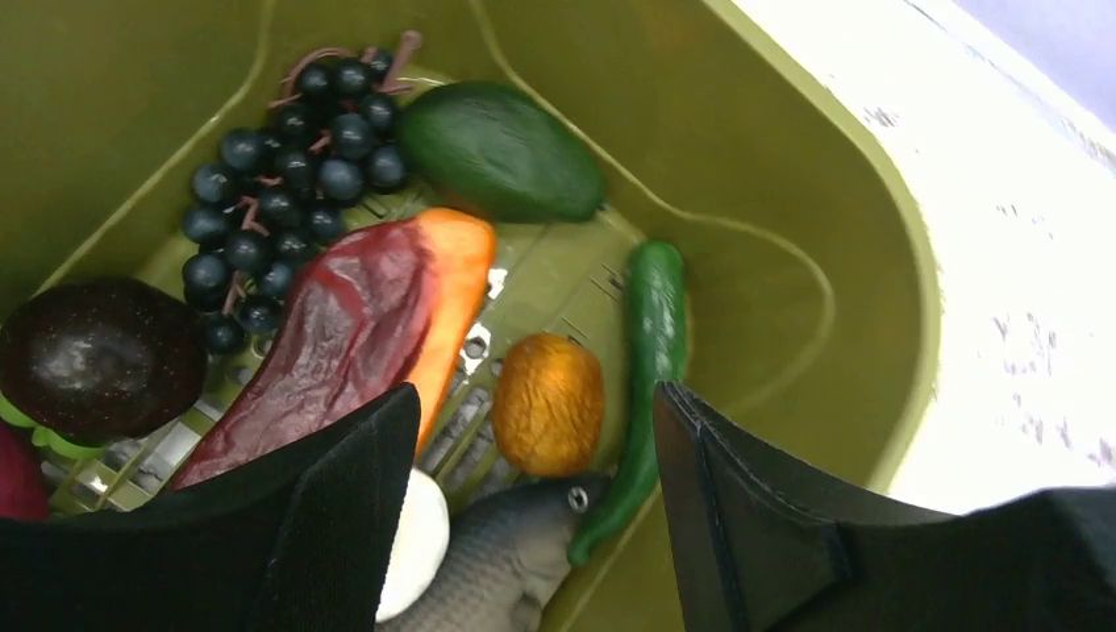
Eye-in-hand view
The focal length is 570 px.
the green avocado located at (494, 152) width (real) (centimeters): 5.5
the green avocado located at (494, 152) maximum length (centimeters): 9.0
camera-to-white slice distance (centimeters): 23.5
